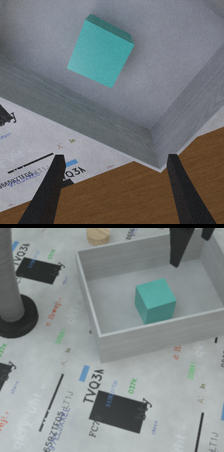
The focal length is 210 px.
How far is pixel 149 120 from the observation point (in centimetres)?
32.4

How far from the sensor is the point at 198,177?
1.465 metres

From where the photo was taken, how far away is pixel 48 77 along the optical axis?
0.289m

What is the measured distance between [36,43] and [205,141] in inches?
50.08

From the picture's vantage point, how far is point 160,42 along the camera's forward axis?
263 mm

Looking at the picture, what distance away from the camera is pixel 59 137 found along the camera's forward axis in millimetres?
347

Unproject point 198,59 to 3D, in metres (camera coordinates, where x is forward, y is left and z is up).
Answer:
(0.274, -0.116, 0.070)

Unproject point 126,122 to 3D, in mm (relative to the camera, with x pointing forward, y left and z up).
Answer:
(311, -23, -15)

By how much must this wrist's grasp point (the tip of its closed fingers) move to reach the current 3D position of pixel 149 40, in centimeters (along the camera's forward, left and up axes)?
(12.3, -4.4, 12.3)

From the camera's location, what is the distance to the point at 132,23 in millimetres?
251

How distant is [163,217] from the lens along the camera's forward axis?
5.641 feet

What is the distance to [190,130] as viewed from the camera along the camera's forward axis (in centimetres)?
24.1

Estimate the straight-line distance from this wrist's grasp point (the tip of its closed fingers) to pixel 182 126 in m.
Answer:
0.150

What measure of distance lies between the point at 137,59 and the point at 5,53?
0.567 ft

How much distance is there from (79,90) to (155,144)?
0.135m

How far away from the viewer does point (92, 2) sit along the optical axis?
240 mm

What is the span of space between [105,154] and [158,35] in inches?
8.49

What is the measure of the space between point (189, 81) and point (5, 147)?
318 mm

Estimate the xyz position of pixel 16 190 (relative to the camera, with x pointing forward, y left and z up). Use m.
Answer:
(0.417, 0.191, -0.157)

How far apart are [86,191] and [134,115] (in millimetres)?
1377
